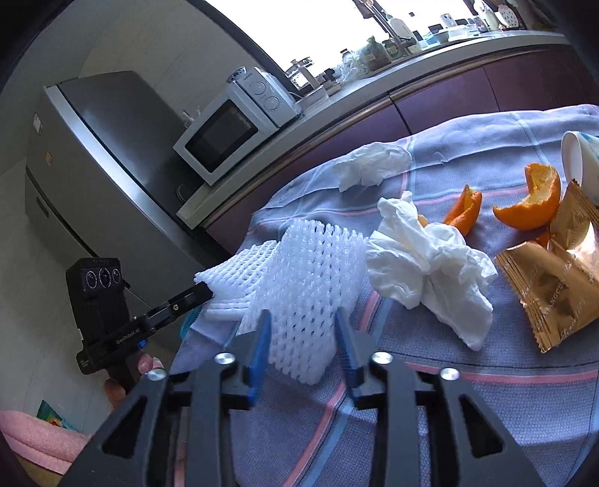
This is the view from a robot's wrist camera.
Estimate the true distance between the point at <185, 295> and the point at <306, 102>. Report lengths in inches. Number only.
31.3

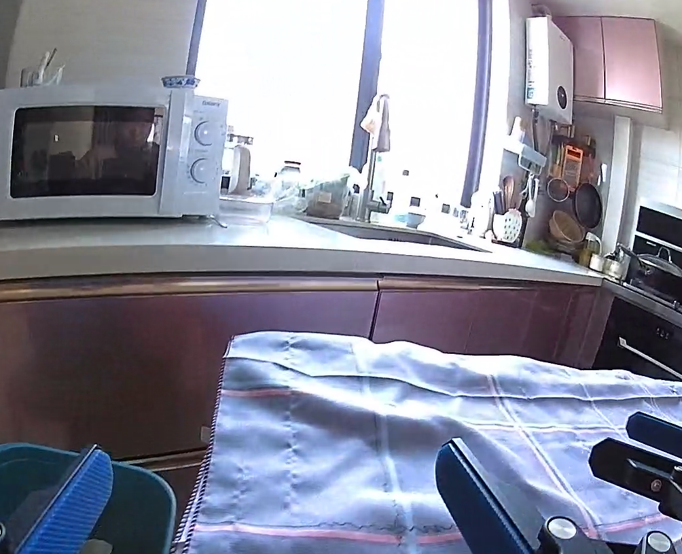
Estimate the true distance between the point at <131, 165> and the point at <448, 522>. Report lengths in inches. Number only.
27.7

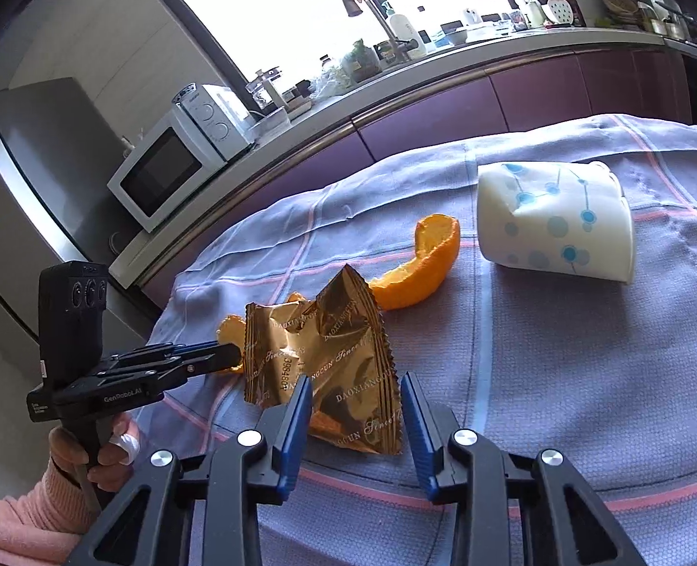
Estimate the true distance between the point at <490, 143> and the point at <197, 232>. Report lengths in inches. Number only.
25.4

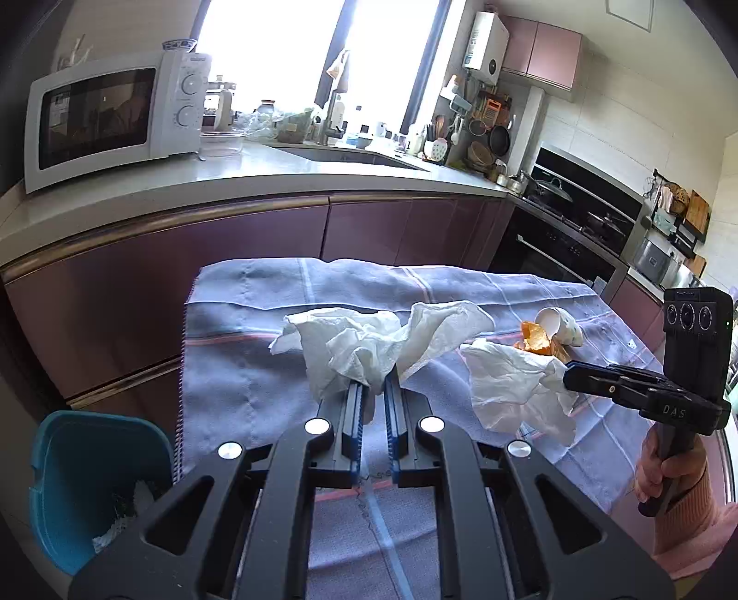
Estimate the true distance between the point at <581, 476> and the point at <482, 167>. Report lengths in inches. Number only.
85.9

